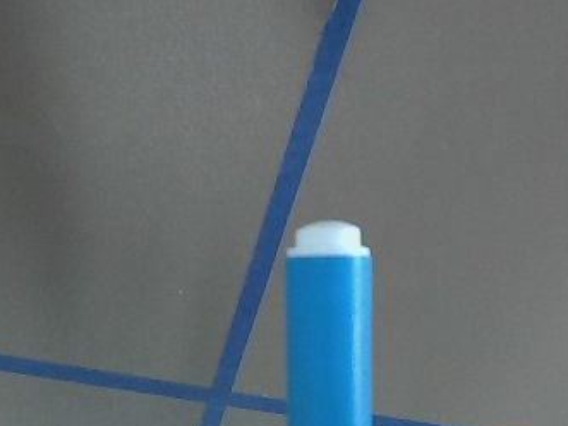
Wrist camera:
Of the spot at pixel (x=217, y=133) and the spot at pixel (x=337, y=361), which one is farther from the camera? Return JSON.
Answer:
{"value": "spot at pixel (x=217, y=133)"}
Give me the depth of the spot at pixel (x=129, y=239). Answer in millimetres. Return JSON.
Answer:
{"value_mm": 335}
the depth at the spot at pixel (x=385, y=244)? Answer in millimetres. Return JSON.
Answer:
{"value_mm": 345}
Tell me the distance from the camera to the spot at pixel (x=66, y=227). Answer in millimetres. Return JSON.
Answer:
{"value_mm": 330}
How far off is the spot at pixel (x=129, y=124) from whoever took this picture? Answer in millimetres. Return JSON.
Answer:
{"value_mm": 309}
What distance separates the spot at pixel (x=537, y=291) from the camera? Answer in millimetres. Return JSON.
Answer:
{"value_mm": 363}
